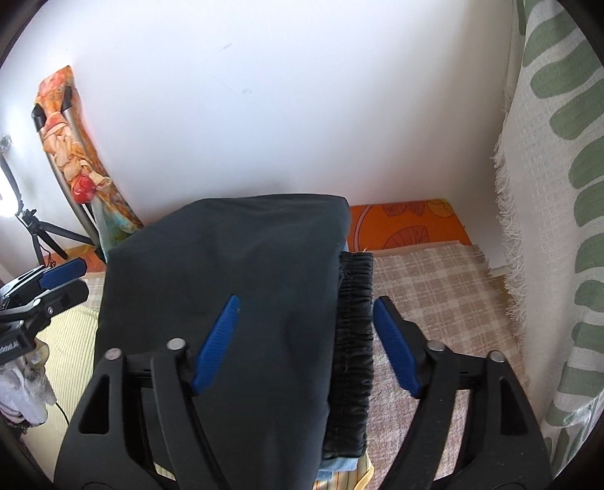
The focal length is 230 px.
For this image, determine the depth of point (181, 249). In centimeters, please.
It's about 18.5 centimeters away.
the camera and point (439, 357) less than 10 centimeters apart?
yes
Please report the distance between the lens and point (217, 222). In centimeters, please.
I'd estimate 20.4 centimeters.
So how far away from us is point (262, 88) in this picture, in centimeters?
Somewhere near 19.1 centimeters.
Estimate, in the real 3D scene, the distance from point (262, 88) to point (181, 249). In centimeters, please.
roughly 17.1 centimeters
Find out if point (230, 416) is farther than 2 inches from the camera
yes
